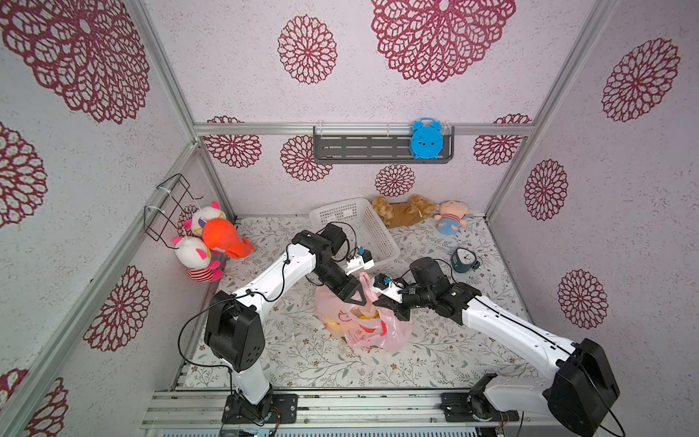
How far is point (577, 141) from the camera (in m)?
0.802
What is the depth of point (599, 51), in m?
0.729
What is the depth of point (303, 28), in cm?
74.4
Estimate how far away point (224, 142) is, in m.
1.001
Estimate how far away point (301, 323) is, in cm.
91.7
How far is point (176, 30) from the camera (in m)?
0.743
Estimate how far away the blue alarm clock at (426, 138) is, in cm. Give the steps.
Edge pixels: (410, 138), (442, 138)
True size ≈ 10.9 cm
Size in the image = 442 − 410 = 32 px
Focal length ≈ 270 px
Distance from the camera = focal length × true size ÷ size in the image = 270 × 10.9 ÷ 32 = 92.0 cm
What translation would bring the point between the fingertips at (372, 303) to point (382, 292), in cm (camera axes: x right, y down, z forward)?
1.4, -4.9, -9.7
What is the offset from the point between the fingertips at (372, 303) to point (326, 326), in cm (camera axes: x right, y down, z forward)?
-14.2, 10.6, 12.3
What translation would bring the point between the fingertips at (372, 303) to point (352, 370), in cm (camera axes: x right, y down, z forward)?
-5.7, 21.4, 4.5
